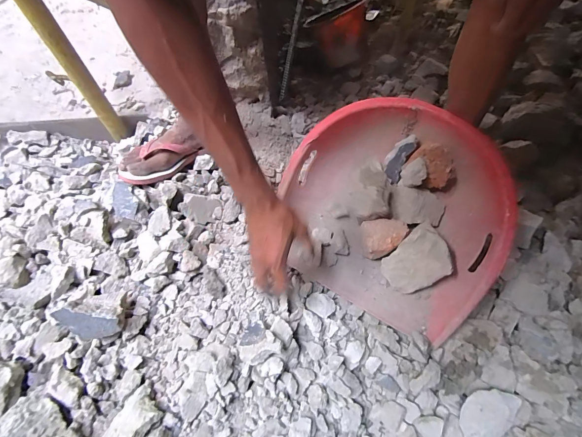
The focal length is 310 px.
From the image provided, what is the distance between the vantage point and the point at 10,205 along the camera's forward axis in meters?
0.689

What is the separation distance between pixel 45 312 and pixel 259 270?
41.2 centimetres

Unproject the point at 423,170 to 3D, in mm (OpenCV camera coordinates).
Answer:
(273, -99, 628)

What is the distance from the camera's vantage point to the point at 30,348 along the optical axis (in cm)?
50.3

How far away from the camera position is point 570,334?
60.5 cm

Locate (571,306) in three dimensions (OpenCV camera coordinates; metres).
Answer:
(0.596, 0.188, 0.647)

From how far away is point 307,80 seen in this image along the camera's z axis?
3.646ft

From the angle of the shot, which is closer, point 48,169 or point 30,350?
point 30,350

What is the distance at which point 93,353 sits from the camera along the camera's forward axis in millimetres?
500

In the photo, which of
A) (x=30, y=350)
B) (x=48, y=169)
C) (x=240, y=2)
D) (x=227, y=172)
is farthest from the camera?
(x=48, y=169)

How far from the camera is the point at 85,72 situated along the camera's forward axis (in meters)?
0.651

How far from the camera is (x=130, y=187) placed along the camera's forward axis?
1.976 ft

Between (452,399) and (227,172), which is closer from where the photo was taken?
(227,172)

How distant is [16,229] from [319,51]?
1.073 meters

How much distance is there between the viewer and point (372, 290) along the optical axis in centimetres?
60.9

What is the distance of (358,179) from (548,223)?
516 mm

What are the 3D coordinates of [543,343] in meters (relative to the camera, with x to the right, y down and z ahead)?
(0.486, 0.241, 0.586)

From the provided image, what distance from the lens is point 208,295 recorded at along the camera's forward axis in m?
0.570

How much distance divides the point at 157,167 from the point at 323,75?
2.535ft

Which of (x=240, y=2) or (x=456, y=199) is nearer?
(x=240, y=2)

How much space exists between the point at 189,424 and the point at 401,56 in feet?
4.229

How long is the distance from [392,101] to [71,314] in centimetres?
68.2

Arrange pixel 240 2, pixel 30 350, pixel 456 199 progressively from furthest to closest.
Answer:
pixel 456 199, pixel 240 2, pixel 30 350
